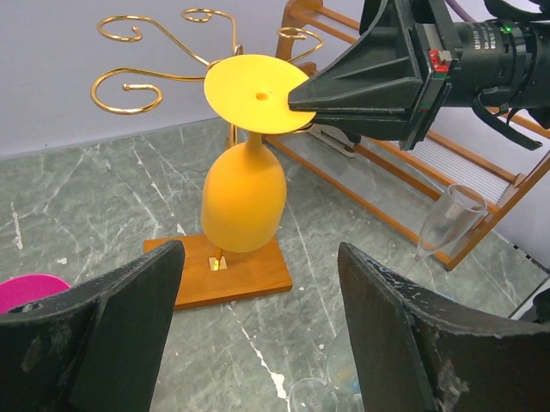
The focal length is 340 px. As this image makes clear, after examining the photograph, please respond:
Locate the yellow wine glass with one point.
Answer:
(243,202)

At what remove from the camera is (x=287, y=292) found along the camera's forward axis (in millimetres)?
528

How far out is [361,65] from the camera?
22.6 centimetres

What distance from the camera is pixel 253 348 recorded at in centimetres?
45.6

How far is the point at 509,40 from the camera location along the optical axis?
0.699 feet

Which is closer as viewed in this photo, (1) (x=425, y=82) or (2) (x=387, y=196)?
(1) (x=425, y=82)

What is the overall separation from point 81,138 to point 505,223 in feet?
3.101

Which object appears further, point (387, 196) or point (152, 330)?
point (387, 196)

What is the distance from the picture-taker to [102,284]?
9.5 cm

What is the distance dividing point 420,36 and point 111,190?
562 mm

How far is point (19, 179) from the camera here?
582mm

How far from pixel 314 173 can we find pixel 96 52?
483mm

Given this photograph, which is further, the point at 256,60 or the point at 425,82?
the point at 256,60

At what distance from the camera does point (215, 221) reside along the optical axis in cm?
30.7

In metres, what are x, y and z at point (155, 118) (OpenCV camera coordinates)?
(-0.269, -0.204, 0.762)

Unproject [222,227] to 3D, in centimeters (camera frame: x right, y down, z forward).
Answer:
(-4.7, 1.7, 30.8)

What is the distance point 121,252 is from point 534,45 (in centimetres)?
53.6

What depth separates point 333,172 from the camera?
2.536 ft
